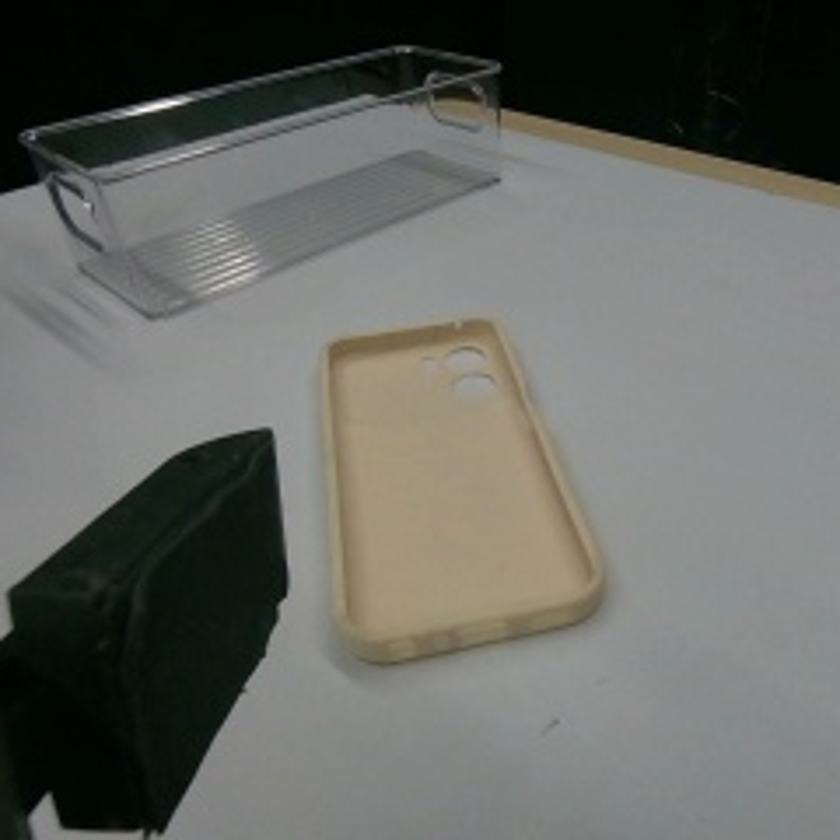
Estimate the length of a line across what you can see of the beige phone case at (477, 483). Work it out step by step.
Physical size ≈ 8.0 cm
Endpoints: (332, 506), (560, 471)
Size in pixels = √((560 - 332)² + (506 - 471)²) = 231 px
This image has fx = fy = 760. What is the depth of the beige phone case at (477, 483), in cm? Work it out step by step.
Distance = focal length · physical size / size in pixels = 760 · 8.0 / 231 = 26.3 cm
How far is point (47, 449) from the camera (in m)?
0.294
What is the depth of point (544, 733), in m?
0.195
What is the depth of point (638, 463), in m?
0.279
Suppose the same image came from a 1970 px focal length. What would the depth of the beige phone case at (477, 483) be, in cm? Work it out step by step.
Distance = focal length · physical size / size in pixels = 1970 · 8.0 / 231 = 68.2 cm
